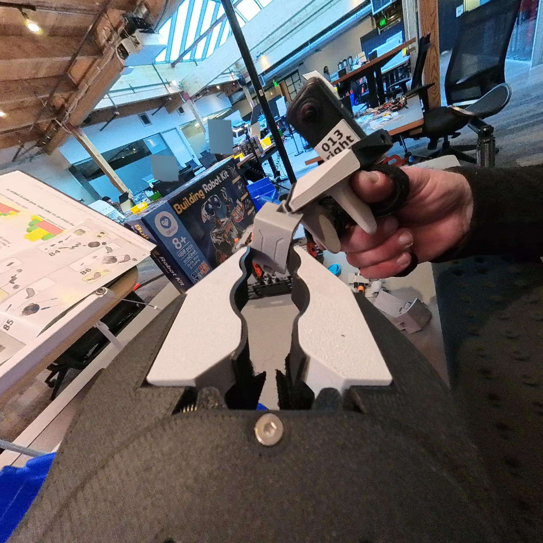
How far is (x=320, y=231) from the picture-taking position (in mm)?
181

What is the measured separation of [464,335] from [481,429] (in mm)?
83

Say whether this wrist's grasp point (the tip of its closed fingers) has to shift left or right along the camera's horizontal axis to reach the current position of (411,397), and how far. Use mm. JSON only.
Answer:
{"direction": "right", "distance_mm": 36}

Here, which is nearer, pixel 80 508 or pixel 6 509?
pixel 80 508

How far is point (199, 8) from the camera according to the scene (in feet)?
15.42

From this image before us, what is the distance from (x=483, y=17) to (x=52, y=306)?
2802 millimetres

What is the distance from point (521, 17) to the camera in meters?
3.40

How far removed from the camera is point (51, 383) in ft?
6.70

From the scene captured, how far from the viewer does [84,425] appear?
0.05 meters

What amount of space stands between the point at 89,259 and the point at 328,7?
24.243ft

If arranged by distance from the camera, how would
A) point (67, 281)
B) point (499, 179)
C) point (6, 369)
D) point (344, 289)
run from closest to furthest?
1. point (344, 289)
2. point (499, 179)
3. point (6, 369)
4. point (67, 281)

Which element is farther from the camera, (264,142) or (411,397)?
(264,142)

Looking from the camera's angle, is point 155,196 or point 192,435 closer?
point 192,435

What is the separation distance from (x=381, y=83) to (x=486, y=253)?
330.8 centimetres

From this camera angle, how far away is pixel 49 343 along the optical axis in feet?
0.85

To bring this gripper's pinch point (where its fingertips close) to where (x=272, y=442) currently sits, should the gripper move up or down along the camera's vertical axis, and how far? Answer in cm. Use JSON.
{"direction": "down", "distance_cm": 5.3}

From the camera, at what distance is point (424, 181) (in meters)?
0.18

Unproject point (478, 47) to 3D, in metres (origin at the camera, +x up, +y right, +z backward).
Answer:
(1.586, 1.470, -1.615)

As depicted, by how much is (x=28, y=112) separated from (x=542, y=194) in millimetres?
7735

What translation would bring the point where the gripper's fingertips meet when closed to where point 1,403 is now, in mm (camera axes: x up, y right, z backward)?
(-151, -277, -82)

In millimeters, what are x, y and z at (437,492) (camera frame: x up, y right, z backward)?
(-40, 30, -41)

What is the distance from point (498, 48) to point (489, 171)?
2289mm

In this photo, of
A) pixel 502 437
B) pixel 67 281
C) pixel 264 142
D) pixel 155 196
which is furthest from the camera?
pixel 155 196

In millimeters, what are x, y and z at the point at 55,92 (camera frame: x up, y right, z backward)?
(3470, -4186, -4405)

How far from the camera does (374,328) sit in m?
0.08

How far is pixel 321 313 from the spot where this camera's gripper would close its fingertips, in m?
0.08

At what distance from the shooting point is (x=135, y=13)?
358.3 cm
